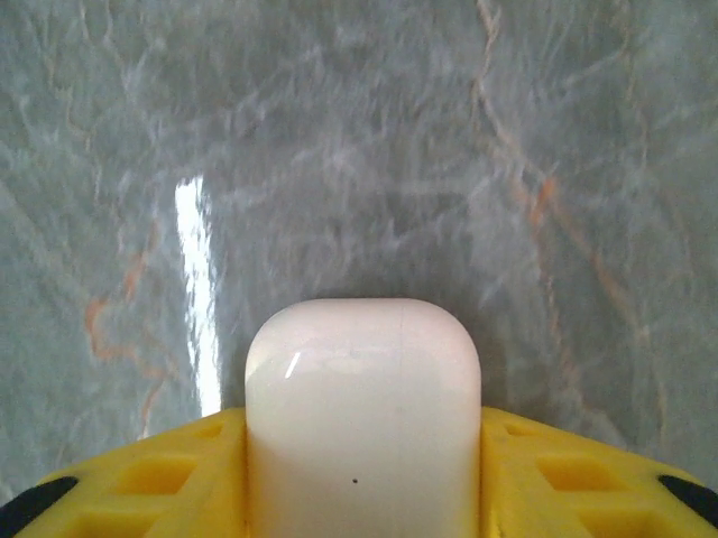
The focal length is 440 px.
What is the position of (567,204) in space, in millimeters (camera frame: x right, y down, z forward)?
(42, -13, 91)

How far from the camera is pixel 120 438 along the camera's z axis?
0.10m

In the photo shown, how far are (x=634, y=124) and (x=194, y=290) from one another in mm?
100

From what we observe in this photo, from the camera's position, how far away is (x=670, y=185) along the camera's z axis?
0.293 ft

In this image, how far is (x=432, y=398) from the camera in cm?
7.4

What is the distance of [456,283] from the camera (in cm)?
9.3

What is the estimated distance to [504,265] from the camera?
0.09m

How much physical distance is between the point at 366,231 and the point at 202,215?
0.119 ft

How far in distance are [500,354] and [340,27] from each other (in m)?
0.08

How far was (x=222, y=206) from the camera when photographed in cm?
9.6

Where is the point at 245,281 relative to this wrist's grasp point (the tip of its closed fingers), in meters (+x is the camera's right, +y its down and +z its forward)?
(-0.026, -0.032, 0.003)

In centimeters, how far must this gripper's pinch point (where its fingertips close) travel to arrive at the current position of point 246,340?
3.2

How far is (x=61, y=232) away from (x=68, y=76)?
35 millimetres

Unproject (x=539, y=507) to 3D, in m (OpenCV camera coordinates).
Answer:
(0.024, 0.033, 0.058)

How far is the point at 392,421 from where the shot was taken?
7.4 centimetres

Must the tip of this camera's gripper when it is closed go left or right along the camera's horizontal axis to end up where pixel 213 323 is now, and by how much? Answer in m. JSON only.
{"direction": "left", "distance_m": 0.034}

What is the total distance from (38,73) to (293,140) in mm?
60

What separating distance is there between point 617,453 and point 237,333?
0.08 meters

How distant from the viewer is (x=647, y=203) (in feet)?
0.29

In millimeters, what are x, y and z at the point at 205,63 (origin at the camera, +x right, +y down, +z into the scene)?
(-34, -44, 95)

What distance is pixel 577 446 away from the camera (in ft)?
0.24
